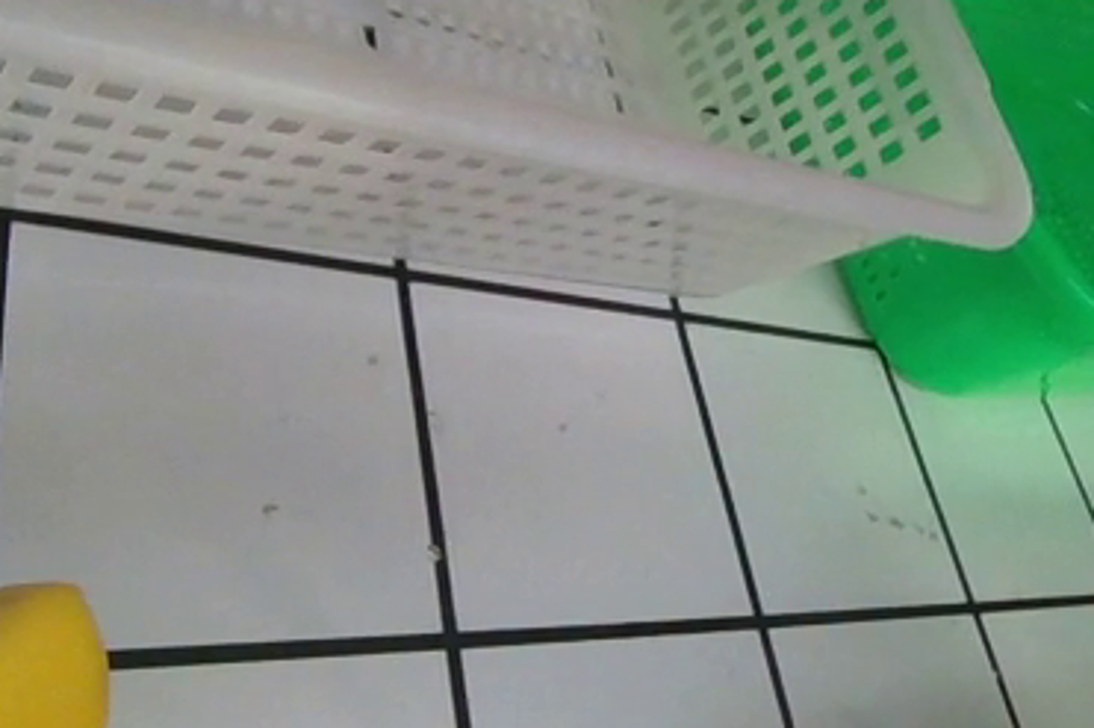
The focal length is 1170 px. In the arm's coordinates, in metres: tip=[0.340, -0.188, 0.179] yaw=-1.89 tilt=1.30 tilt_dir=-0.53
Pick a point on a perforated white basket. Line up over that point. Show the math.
Perforated white basket: pixel (163, 128)
Spot straight below the gripper: below the picture
Gap right in the picture ≈ -0.043 m
Gap up in the picture ≈ 0.127 m
Picture right, in the arm's axes = (cos(yaw), sin(yaw)) = (cos(-1.89), sin(-1.89)) = (-0.314, -0.949)
Picture up, in the arm's axes = (-sin(yaw), cos(yaw)) = (0.949, -0.314)
Move = gap right × picture right + gap up × picture up = -0.043 × (-0.314, -0.949) + 0.127 × (0.949, -0.314) = (0.134, 0.001) m
Goal = tip + move = (0.340, -0.188) + (0.134, 0.001) = (0.474, -0.187) m
Length of the move = √(0.134² + 0.001²) = 0.134 m
Lined up already (within 0.02 m)? 0.134 ≥ 0.02, so no
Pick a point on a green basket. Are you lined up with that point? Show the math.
Green basket: pixel (1048, 340)
Spot straight below the gripper: below the picture
Gap right in the picture ≈ 0.226 m
Gap up in the picture ≈ 0.198 m
Picture right, in the arm's axes = (cos(yaw), sin(yaw)) = (cos(-1.89), sin(-1.89)) = (-0.314, -0.949)
Picture up, in the arm's axes = (-sin(yaw), cos(yaw)) = (0.949, -0.314)
Move = gap right × picture right + gap up × picture up = 0.226 × (-0.314, -0.949) + 0.198 × (0.949, -0.314) = (0.117, -0.277) m
Goal = tip + move = (0.340, -0.188) + (0.117, -0.277) = (0.457, -0.465) m
Length of the move = √(0.117² + (-0.277)²) = 0.301 m
Lined up (within 0.02 m)? 0.301 ≥ 0.02, so no
